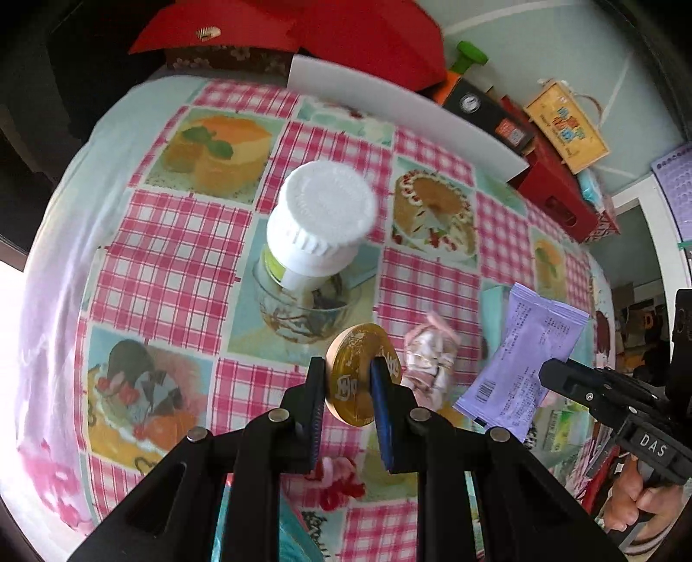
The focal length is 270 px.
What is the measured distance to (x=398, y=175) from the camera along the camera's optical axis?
0.27 metres

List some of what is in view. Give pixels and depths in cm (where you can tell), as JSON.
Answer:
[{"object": "round gold disc", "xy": [359, 372], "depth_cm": 11.9}, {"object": "white-capped bottle", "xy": [320, 221], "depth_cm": 12.0}, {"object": "glass bowl", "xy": [303, 316]}]

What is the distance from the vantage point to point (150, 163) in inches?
7.17

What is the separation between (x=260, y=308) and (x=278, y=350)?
0.04 meters

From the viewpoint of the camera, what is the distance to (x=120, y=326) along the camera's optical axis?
0.500 feet

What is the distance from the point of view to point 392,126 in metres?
0.28

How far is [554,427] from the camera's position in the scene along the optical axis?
27.3 centimetres

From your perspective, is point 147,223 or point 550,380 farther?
point 147,223

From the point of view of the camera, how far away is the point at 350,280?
22.9cm

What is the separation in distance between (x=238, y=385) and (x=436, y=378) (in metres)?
0.16

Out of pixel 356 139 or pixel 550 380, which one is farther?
pixel 356 139

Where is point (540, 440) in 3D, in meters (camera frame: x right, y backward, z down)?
(0.279, -0.260, 0.204)

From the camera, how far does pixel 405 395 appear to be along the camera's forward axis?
0.09 m

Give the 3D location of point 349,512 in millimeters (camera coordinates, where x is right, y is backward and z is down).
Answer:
(4, -182, 195)

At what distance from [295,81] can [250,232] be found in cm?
25.7

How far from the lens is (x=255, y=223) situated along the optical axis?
211 millimetres

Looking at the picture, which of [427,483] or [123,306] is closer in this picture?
[427,483]

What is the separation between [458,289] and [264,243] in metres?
0.20
